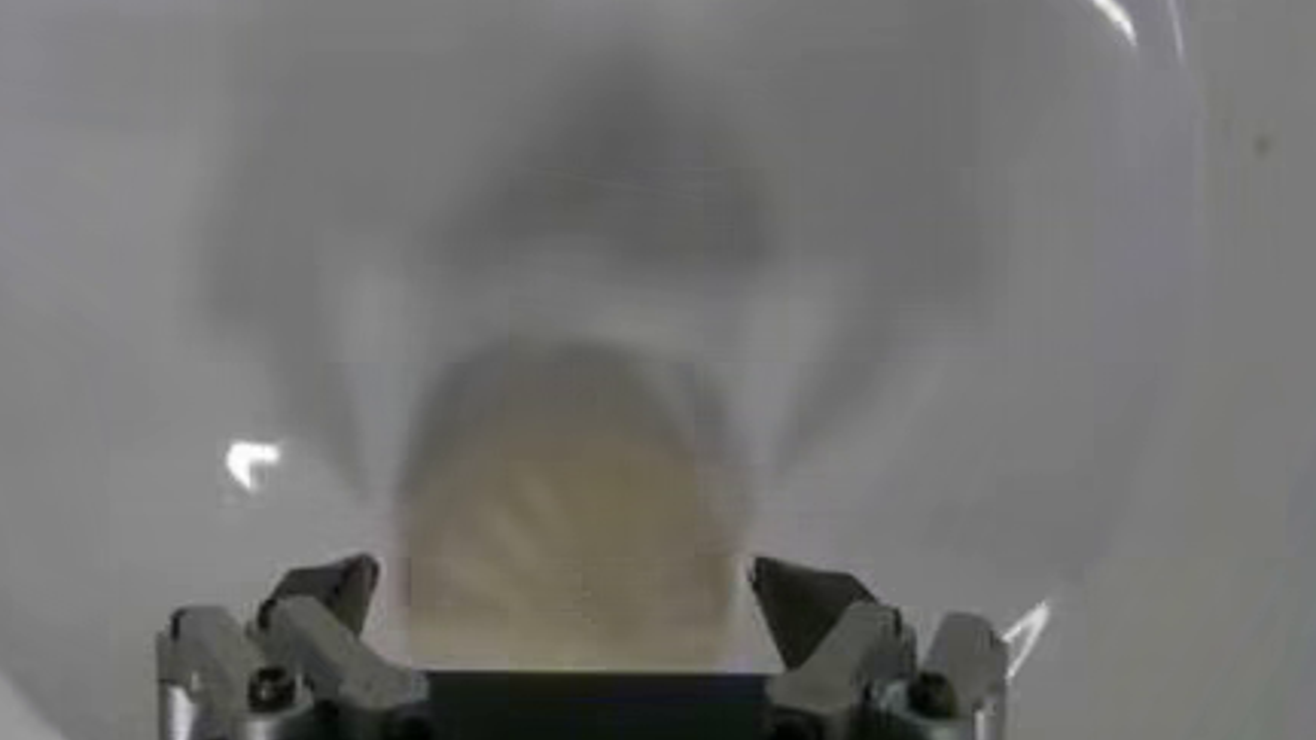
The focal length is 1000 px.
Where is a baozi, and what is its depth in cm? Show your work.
Location: (571, 491)
Endpoints: (397, 507), (744, 507)
Span in the image = 744 − 397 = 347 px
Real span ≈ 8.8 cm
Distance = focal length × real span / span in the image = 1000 × 8.8 / 347 = 25.4 cm
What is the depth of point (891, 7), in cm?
24.3
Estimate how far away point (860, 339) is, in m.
0.254
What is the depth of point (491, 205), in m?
0.244
